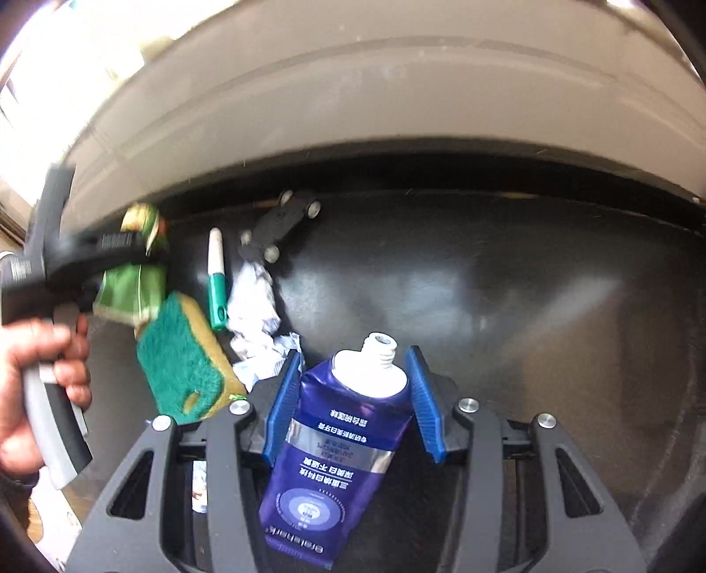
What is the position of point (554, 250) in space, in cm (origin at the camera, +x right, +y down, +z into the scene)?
(14.4, -2.8, 15.5)

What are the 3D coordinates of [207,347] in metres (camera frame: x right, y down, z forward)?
(-0.093, 0.037, 0.150)

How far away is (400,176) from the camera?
188mm

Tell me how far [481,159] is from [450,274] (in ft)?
0.285

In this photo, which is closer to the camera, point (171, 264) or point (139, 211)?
point (139, 211)

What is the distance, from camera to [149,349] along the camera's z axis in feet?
0.515

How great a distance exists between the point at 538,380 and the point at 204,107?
29.8 centimetres

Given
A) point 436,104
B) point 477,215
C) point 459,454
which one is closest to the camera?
point 459,454

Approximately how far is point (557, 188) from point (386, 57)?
0.161 metres

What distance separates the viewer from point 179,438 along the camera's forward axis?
0.062m

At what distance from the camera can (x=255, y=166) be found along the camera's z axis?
20.0cm

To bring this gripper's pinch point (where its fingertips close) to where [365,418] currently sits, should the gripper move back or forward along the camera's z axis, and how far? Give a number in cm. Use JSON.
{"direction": "back", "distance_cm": 3.5}

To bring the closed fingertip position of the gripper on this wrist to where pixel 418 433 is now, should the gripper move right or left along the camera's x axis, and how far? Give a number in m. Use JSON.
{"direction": "right", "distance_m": 0.034}

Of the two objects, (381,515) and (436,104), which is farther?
(436,104)

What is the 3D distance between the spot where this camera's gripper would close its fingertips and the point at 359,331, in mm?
35

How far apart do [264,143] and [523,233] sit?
211 millimetres

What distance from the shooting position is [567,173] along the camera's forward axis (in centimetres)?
14.5

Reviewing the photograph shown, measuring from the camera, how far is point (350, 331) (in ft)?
0.538

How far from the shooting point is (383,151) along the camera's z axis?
173mm

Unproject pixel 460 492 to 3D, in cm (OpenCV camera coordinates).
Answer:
(2.6, 5.0, 4.8)

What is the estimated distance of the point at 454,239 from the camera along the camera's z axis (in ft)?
0.574

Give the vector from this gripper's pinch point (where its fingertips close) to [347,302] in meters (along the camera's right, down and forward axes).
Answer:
(-0.006, -0.028, 0.043)

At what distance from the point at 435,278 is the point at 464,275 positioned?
19 millimetres

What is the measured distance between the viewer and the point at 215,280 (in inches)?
7.36

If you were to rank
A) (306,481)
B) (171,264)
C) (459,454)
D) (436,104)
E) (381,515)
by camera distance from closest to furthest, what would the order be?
(459,454)
(306,481)
(381,515)
(436,104)
(171,264)

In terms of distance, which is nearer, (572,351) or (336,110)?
(572,351)

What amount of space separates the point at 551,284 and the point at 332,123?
189 millimetres
